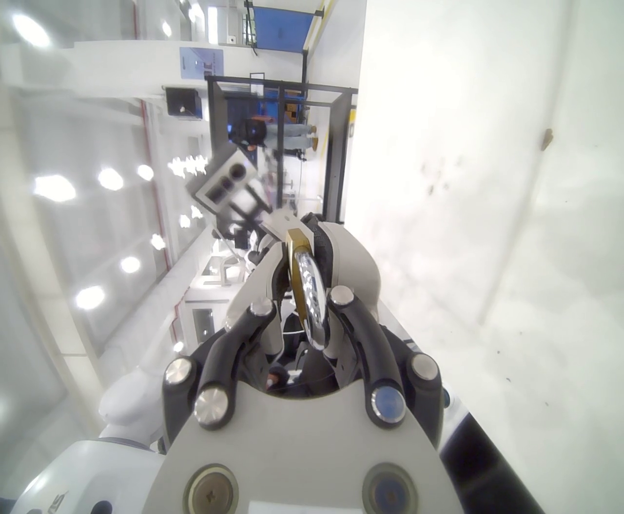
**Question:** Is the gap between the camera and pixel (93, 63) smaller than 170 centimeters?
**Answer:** No.

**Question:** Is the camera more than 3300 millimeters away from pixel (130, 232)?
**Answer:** Yes.

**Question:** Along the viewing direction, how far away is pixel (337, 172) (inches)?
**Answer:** 51.5 inches.

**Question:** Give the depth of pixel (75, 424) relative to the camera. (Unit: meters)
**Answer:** 3.781 meters.

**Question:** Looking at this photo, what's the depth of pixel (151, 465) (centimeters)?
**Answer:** 31.5 centimeters.

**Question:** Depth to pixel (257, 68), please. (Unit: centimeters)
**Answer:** 332.8 centimeters.

